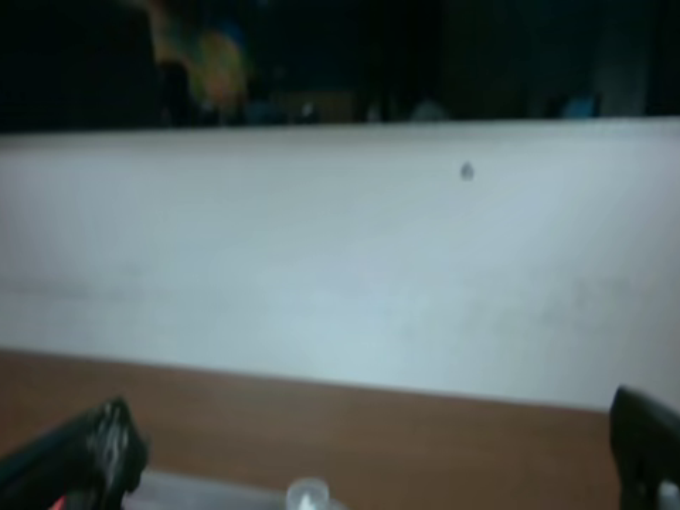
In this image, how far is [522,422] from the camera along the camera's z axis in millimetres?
622

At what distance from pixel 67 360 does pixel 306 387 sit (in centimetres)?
45.1

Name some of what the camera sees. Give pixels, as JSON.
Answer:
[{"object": "bottle cap", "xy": [306, 492]}]

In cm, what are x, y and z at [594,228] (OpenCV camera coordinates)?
(32.5, -3.3, 57.3)

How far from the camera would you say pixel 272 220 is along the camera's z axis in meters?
0.682

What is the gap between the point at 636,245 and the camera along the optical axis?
566 mm

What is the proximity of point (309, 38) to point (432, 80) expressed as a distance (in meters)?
0.166

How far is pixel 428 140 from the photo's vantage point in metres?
0.595

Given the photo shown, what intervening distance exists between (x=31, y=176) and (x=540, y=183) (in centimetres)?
78.7

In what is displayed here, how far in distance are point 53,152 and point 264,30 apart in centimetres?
41.1

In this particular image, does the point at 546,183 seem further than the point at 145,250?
No

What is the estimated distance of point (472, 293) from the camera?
2.092ft

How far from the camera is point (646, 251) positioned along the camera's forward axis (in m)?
0.564

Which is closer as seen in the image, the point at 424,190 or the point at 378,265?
the point at 424,190

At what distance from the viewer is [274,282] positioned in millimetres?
710

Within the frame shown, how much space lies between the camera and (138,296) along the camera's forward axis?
78.2 cm

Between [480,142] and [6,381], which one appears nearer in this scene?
[480,142]

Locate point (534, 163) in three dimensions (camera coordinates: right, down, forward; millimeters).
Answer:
(246, -115, 569)
